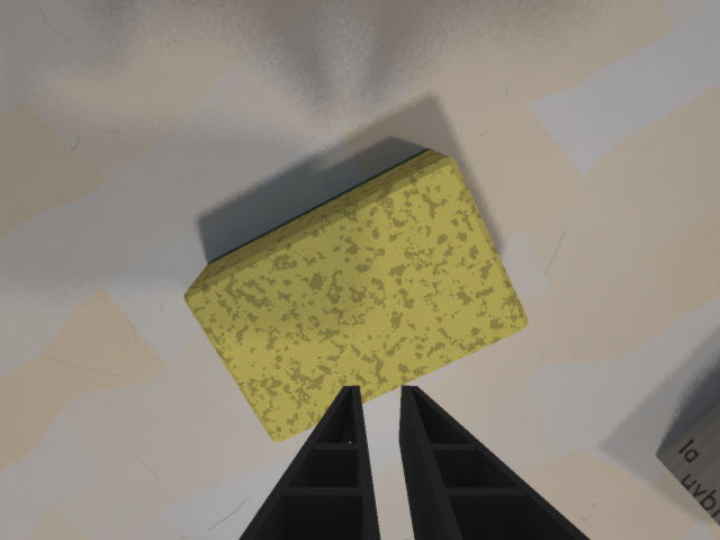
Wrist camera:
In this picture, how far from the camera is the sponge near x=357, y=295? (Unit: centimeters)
18 cm
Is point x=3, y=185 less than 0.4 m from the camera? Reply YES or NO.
YES
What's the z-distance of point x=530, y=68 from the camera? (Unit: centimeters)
20 cm
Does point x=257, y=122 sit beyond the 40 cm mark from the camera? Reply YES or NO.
NO
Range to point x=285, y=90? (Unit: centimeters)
20 cm
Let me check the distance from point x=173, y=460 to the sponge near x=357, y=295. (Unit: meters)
0.12 m
